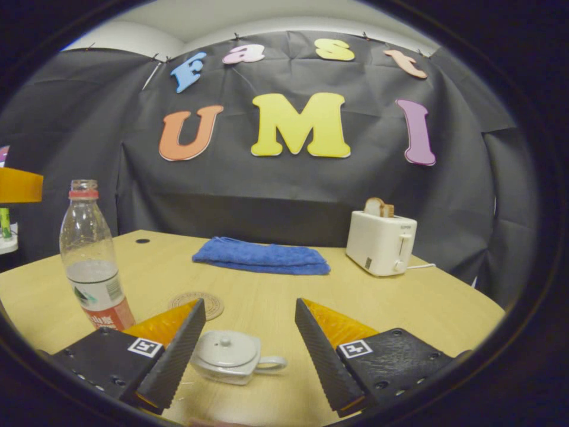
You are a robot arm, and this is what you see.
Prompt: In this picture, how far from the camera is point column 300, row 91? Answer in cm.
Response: 57.0 centimeters

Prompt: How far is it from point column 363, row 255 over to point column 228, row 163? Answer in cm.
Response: 52.9 centimeters

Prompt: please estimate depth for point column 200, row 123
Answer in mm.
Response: 628 millimeters

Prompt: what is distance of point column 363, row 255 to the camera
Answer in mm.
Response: 461 millimeters

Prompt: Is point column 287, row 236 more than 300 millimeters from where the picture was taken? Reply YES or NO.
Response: YES

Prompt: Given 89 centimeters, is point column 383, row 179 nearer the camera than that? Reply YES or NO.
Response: YES

